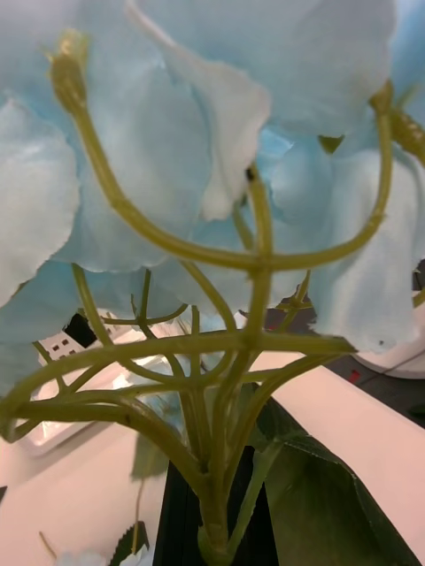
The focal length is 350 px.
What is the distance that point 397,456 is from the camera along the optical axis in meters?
0.460

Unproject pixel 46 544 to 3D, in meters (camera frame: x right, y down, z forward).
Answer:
(-0.239, 0.387, 0.511)

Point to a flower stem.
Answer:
[218, 460]

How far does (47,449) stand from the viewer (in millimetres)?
635

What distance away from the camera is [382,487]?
435mm

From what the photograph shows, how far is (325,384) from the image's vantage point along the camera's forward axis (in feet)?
1.958

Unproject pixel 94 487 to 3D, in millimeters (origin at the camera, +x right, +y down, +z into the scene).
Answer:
(-187, 335, 566)

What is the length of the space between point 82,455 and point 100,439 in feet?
0.126

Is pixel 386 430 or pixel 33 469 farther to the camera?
pixel 33 469

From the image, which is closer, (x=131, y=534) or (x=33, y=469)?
(x=131, y=534)

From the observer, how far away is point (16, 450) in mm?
693

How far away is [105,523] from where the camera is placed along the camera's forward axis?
0.509 metres

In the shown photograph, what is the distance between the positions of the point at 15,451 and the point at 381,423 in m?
0.682

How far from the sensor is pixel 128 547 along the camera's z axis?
469 mm

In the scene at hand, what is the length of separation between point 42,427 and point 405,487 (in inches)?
25.45

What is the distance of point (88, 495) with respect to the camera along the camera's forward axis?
55.7 cm

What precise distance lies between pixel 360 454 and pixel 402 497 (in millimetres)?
68
